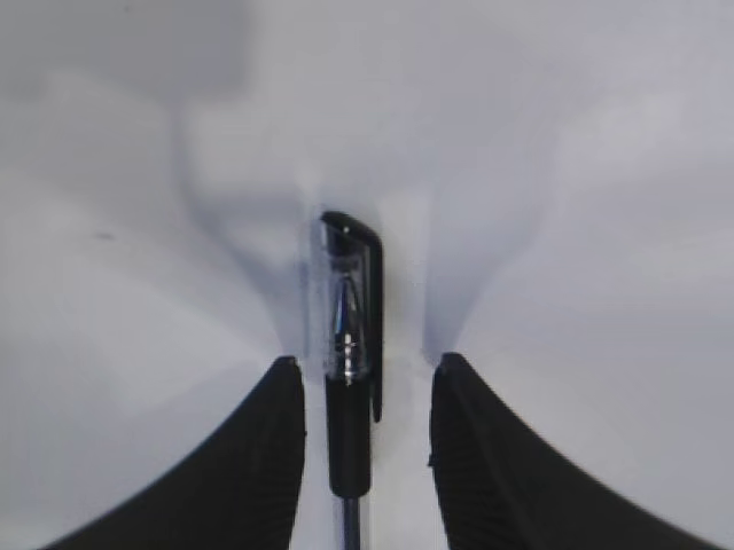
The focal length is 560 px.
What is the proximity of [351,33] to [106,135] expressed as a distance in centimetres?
5.6

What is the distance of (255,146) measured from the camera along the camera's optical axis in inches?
4.65

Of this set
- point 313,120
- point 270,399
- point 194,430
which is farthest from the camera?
point 194,430

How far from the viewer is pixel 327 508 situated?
0.479ft

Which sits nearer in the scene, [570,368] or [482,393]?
[482,393]

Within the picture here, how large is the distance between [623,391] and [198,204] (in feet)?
0.34

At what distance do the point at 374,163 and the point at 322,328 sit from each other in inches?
1.58

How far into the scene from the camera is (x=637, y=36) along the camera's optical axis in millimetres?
108

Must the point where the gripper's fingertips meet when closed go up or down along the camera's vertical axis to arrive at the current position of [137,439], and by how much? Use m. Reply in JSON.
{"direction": "down", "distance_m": 0.021}

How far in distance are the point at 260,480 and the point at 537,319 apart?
0.07 metres

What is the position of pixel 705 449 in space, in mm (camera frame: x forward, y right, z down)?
(135, 80, 47)

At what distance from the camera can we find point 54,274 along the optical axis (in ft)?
0.42

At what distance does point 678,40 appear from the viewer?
108 mm

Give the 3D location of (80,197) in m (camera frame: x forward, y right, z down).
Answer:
(0.124, -0.063, -0.012)

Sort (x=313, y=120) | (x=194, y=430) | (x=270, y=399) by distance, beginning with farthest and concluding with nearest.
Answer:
(x=194, y=430) → (x=313, y=120) → (x=270, y=399)

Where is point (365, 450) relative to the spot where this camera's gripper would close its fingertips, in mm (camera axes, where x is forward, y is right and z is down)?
(11, 0, 21)

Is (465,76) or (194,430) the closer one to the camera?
(465,76)

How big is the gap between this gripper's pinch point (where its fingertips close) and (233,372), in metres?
0.04

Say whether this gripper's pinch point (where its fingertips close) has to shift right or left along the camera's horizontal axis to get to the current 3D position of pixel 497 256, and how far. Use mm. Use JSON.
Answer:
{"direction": "right", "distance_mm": 29}

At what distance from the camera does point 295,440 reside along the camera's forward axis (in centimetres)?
10.4

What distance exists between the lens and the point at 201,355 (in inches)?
5.29

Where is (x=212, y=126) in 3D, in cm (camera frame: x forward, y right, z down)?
(11.7, -3.3, -2.6)

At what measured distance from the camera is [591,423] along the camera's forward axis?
0.13 metres

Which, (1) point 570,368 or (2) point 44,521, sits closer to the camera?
(1) point 570,368

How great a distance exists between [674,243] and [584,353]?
31 millimetres

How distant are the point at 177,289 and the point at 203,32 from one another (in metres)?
0.06

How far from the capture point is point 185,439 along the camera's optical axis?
142 mm
